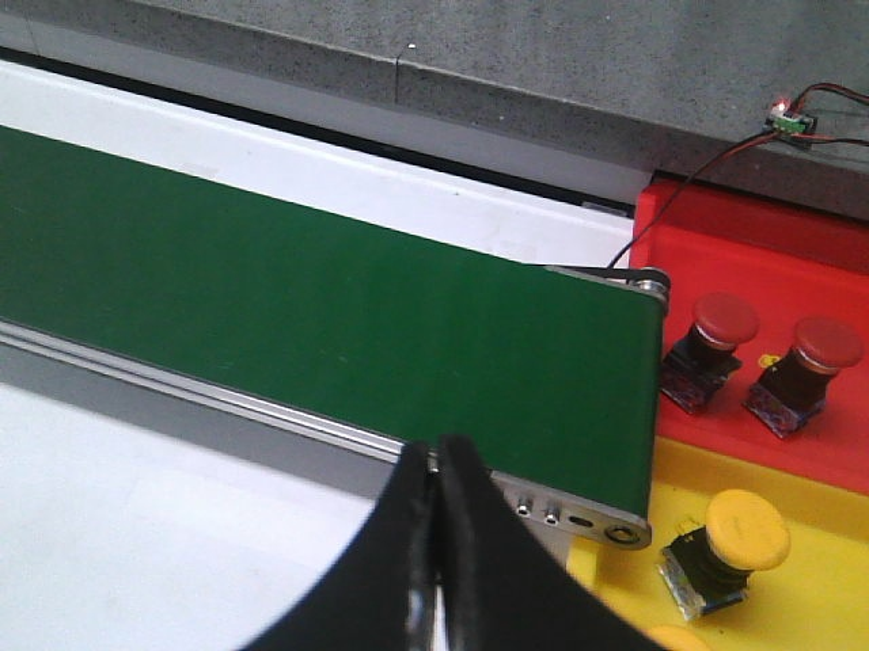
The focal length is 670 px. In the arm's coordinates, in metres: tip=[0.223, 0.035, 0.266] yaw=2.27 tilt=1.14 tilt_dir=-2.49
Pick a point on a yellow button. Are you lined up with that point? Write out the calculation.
Yellow button: pixel (747, 529)
Going straight down, the gripper lands: below the picture
Error right in the picture ≈ 0.152 m
Error up in the picture ≈ 0.083 m
Picture right, in the arm's axes = (cos(yaw), sin(yaw)) = (cos(2.27), sin(2.27)) = (-0.644, 0.765)
Picture up, in the arm's axes = (-sin(yaw), cos(yaw)) = (-0.765, -0.644)
Move = error right × picture right + error up × picture up = 0.152 × (-0.644, 0.765) + 0.083 × (-0.765, -0.644) = (-0.161, 0.063) m
Target = tip + move = (0.223, 0.035) + (-0.161, 0.063) = (0.062, 0.098) m
Distance to move = √((-0.161)² + 0.063²) = 0.173 m
Lined up (within 0.02 m)? 0.173 ≥ 0.02, so no
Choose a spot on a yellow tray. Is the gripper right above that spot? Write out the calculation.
Yellow tray: pixel (809, 602)
Going straight down, the gripper lands: below the picture
Error right in the picture ≈ 0.216 m
Error up in the picture ≈ 0.082 m
Picture right, in the arm's axes = (cos(yaw), sin(yaw)) = (cos(2.27), sin(2.27)) = (-0.644, 0.765)
Picture up, in the arm's axes = (-sin(yaw), cos(yaw)) = (-0.765, -0.644)
Move = error right × picture right + error up × picture up = 0.216 × (-0.644, 0.765) + 0.082 × (-0.765, -0.644) = (-0.202, 0.112) m
Target = tip + move = (0.223, 0.035) + (-0.202, 0.112) = (0.021, 0.147) m
Distance to move = √((-0.202)² + 0.112²) = 0.231 m
Lined up (within 0.02 m)? 0.231 ≥ 0.02, so no
